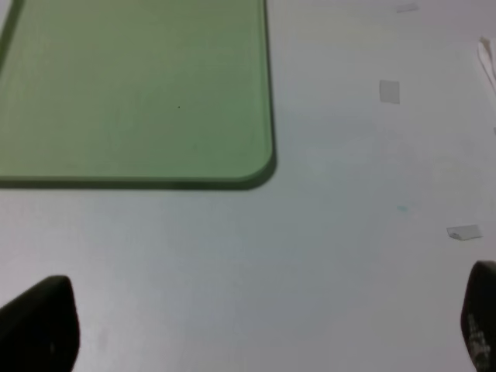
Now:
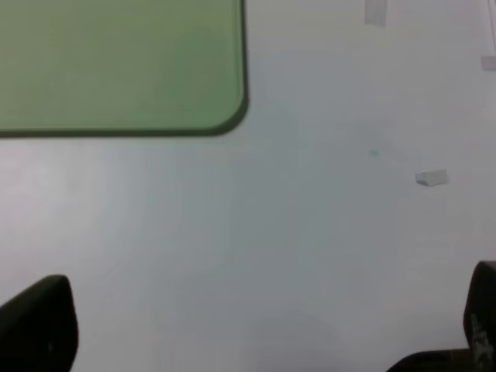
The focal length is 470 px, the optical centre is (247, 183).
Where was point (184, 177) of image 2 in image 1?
[213, 227]
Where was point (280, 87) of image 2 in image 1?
[305, 148]
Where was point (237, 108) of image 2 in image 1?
[266, 162]
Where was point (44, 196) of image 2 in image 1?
[76, 242]
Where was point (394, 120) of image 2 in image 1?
[419, 178]
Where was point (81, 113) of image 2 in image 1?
[119, 169]
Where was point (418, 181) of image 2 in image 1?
[450, 235]
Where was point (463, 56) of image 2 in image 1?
[478, 125]
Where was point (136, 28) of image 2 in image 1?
[173, 101]
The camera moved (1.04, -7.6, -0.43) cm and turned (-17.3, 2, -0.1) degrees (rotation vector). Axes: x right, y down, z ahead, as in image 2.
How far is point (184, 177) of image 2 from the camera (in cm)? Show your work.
Match in image 1: (213, 227)
Lens distortion: small
Without the rotation = (213, 227) rotated by (17.3, -2, 0.1) degrees = (196, 83)
Shift in y = 83 − 177 = -94 px
Pixels from centre = 83 − 183 = -100 px
Depth = (focal length × move down − pixels from centre × move ahead) ÷ shift = (470 × (-7.6) − (-100) × (-0.43)) ÷ (-94) = (-3572 − 43) ÷ (-94) = -3615 ÷ (-94) = 38.5 cm
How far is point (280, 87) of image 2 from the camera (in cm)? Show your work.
Match in image 1: (305, 148)
Lens distortion: small
Without the rotation = (305, 148) rotated by (17.3, -2, 0.1) degrees = (292, -2)
Shift in y = -2 − 87 = -89 px
Pixels from centre = -2 − 183 = -185 px
Depth = (focal length × move down − pixels from centre × move ahead) ÷ shift = (470 × (-7.6) − (-185) × (-0.43)) ÷ (-89) = (-3572 − 79.55) ÷ (-89) = -3651.55 ÷ (-89) = 41.0 cm
